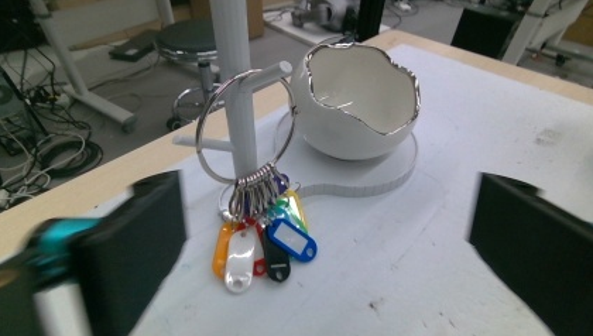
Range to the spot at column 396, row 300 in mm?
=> 237
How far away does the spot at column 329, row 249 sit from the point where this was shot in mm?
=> 268
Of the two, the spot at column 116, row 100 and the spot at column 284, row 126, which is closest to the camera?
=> spot at column 284, row 126
